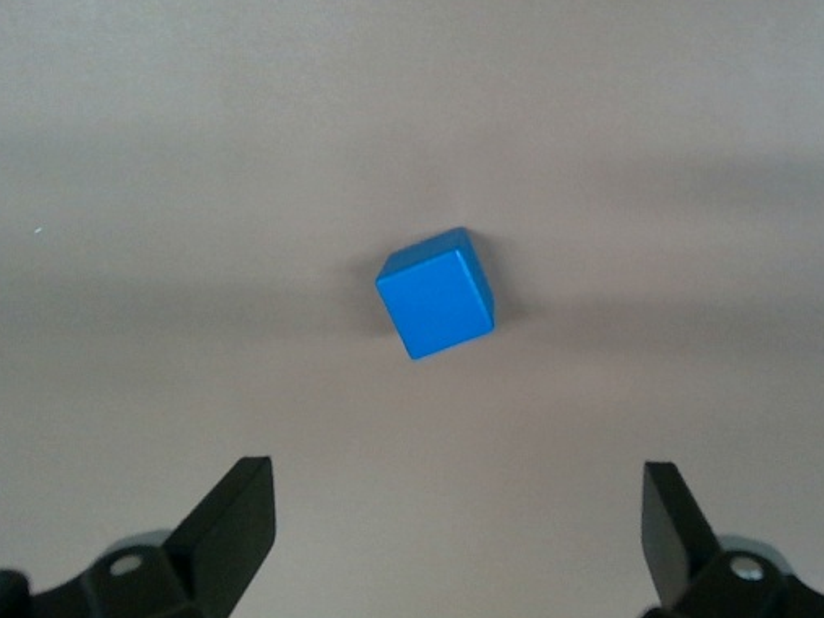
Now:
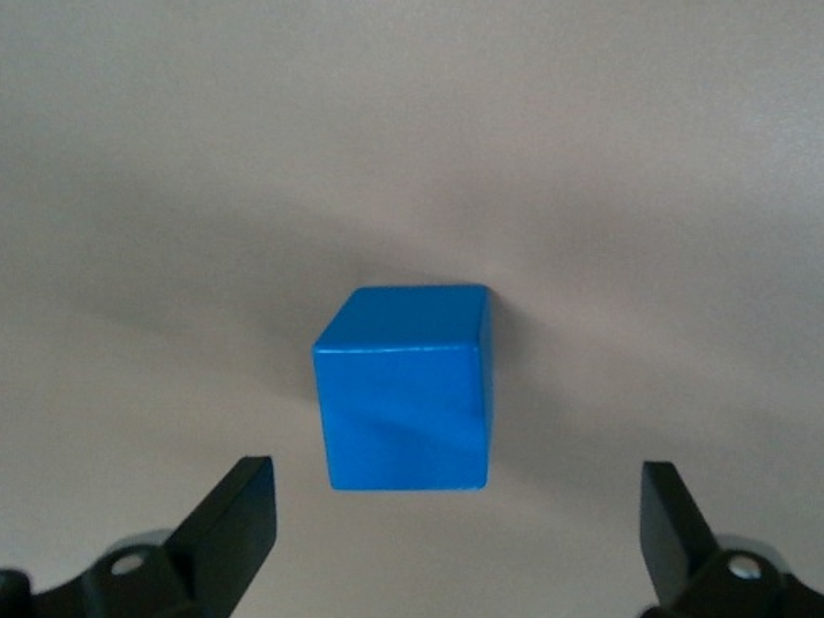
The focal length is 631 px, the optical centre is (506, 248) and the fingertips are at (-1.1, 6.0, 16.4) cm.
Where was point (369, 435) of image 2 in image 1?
[424, 321]
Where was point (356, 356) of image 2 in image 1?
[402, 277]
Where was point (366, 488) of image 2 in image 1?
[430, 353]
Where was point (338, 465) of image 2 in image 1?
[412, 343]
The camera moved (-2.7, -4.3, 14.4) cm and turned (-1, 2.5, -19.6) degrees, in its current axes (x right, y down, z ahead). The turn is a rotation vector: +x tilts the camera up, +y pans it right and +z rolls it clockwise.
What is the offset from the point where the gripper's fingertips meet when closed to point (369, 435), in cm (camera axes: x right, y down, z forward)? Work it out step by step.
Match in image 1: (424, 321)
Lens distortion: small
Without the rotation = (424, 321) rotated by (1, -2.5, 19.6) degrees = (378, 274)
Shift in y = 274 - 435 = -161 px
Pixels from centre = 274 - 248 = 26 px
Depth = (focal length · move down - pixels from centre · move ahead) / shift = (631 · (-4.3) - 26 · 14.4) / (-161) = (-2713.3 - 374.4) / (-161) = -3087.7 / (-161) = 19.2 cm
Right of the camera = (x - centre x) · depth / focal length = (369 - 506) · 19.2 / 631 = -4.2 cm
Down from the camera = (y - centre y) · depth / focal length = (435 - 248) · 19.2 / 631 = 5.7 cm
From the fingertips = (right, down, depth) - fingertips = (-4.2, 5.7, 19.2) - (-1.1, 6.0, 16.4) = (-3.1, -0.3, 2.8) cm
If I closed now, would that point be between the fingertips? no
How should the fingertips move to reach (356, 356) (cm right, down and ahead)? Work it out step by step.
Match in image 1: (402, 277)
Lens distortion: small
Without the rotation = (402, 277) rotated by (1, -2.5, 19.6) degrees = (372, 225)
Shift in y = 225 - 356 = -131 px
Pixels from centre = 225 - 248 = -23 px
Depth = (focal length · move down - pixels from centre · move ahead) / shift = (631 · (-4.3) - (-23) · 14.4) / (-131) = (-2713.3 - (-331.2)) / (-131) = -2382.1 / (-131) = 18.2 cm
Right of the camera = (x - centre x) · depth / focal length = (356 - 506) · 18.2 / 631 = -4.3 cm
Down from the camera = (y - centre y) · depth / focal length = (356 - 248) · 18.2 / 631 = 3.1 cm
From the fingertips = (right, down, depth) - fingertips = (-4.3, 3.1, 18.2) - (-1.1, 6.0, 16.4) = (-3.2, -2.9, 1.8) cm
If I closed now, would that point be between the fingertips? no
